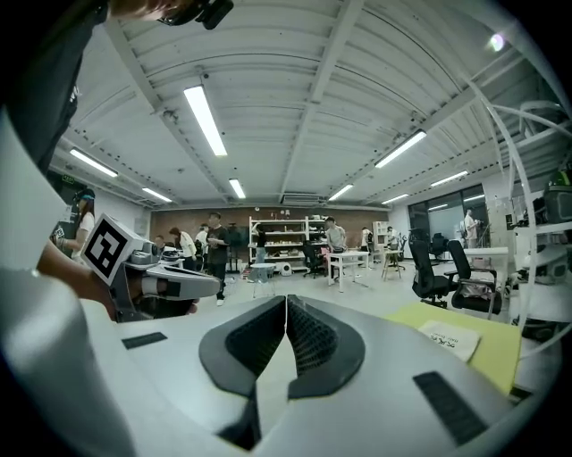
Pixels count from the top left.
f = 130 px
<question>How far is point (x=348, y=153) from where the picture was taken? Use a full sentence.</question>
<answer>The distance from the camera to point (x=348, y=153) is 255.7 centimetres.</answer>
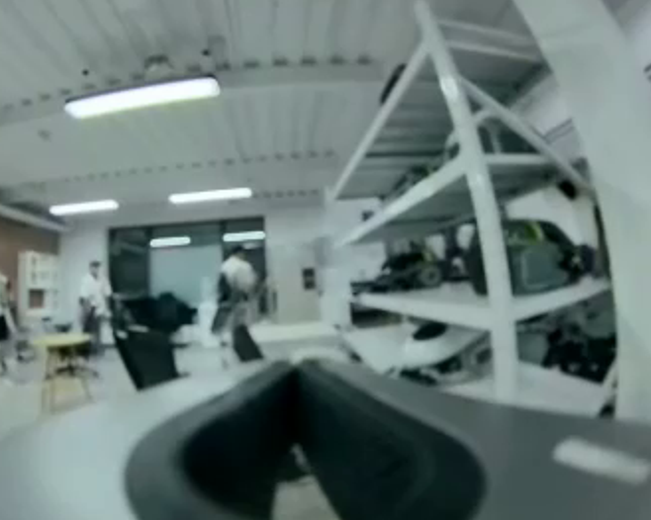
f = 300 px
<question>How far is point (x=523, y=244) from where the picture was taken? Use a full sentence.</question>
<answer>The distance from the camera to point (x=523, y=244) is 87.3 centimetres.</answer>
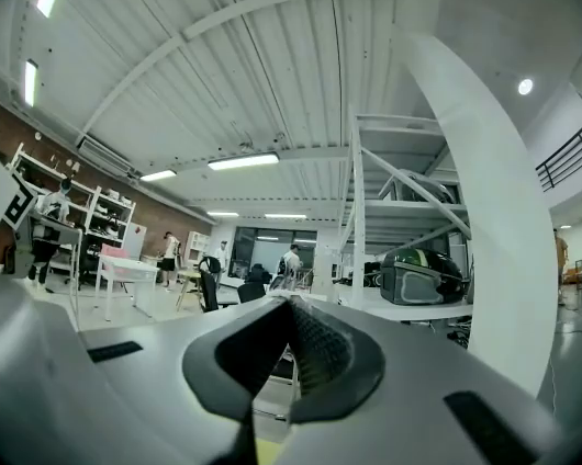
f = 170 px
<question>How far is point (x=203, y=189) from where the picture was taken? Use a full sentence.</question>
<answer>The distance from the camera to point (x=203, y=189) is 419.3 centimetres.</answer>
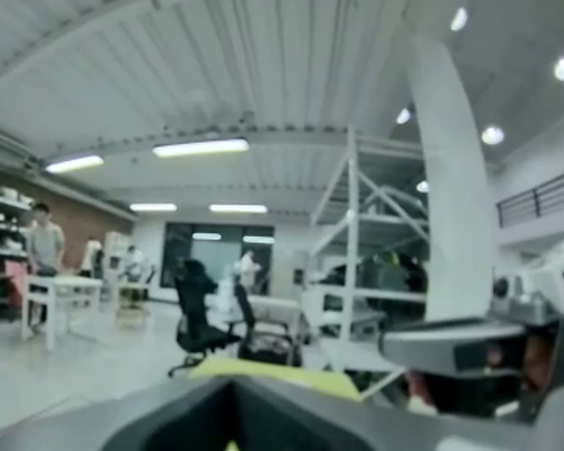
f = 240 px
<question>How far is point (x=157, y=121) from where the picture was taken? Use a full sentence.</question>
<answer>The distance from the camera to point (x=157, y=121) is 268.7 centimetres.</answer>
